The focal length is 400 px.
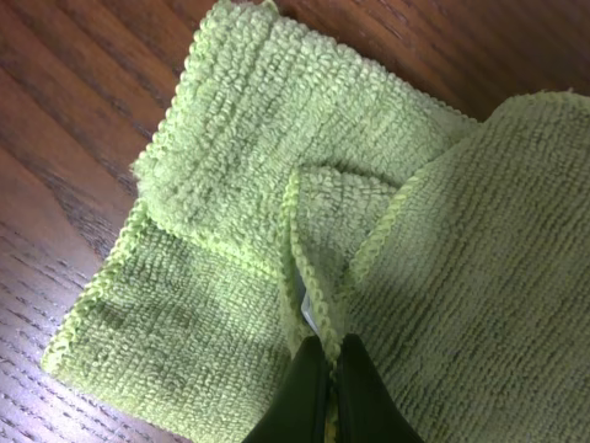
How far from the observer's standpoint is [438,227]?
0.10 meters

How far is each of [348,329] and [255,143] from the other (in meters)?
0.06

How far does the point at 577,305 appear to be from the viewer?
10.3 centimetres

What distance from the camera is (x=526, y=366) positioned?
10.3 cm

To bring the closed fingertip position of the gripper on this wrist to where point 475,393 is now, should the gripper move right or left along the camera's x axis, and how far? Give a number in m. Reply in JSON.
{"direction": "right", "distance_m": 0.041}

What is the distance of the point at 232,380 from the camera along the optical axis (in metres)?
0.11

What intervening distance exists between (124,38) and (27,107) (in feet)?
0.11

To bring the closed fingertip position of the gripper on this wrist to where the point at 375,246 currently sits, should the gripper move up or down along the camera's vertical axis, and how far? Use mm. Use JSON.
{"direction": "up", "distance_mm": 28}

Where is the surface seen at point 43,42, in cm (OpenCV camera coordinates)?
(-7.0, -5.0, 11.7)

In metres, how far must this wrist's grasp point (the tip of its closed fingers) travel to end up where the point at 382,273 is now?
0.03

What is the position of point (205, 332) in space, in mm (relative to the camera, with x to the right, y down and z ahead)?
(-25, 31, 113)

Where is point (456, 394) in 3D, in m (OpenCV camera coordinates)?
(0.043, 0.046, 0.103)

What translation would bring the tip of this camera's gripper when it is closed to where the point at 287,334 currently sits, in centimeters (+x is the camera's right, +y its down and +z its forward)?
(-0.9, -0.3, 1.7)

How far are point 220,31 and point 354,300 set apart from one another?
76mm

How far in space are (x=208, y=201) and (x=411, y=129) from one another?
0.06 metres

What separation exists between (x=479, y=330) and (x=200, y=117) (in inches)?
3.62

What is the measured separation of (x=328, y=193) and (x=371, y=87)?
0.102ft

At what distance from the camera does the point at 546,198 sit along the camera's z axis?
3.98 inches

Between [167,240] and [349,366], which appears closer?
[349,366]

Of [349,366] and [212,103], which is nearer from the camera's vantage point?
[349,366]

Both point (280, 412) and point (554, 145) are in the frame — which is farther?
point (554, 145)

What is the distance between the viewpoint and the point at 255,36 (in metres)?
0.10

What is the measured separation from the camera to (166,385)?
110mm

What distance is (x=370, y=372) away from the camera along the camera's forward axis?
7.4 cm

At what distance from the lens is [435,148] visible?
108 mm
